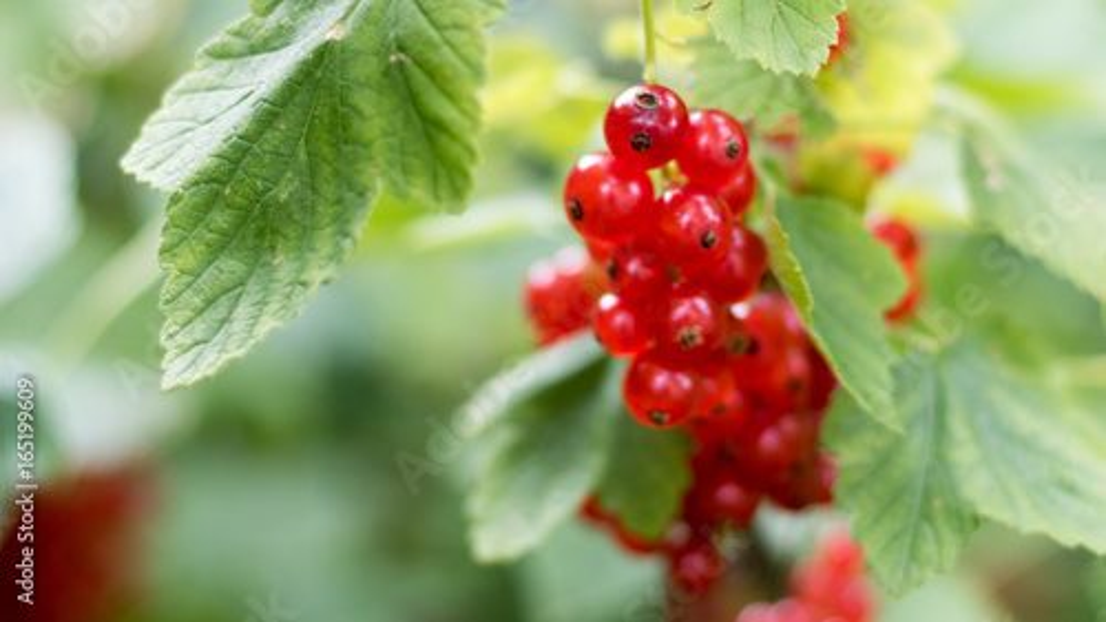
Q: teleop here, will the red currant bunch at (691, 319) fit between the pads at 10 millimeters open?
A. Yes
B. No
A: B
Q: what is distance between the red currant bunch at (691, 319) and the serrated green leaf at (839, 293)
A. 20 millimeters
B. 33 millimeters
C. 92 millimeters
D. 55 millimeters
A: A
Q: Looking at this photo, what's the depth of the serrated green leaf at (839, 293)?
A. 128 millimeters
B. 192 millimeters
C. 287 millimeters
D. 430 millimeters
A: B
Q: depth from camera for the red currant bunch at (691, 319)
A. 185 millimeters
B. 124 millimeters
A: A
